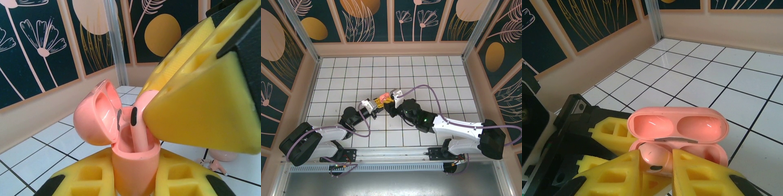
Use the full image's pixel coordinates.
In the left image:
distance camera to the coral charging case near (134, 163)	2.4 in
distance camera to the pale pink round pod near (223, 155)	12.4 in
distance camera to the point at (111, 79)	34.2 in
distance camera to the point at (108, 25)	32.4 in
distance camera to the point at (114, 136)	2.6 in
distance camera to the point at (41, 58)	22.5 in
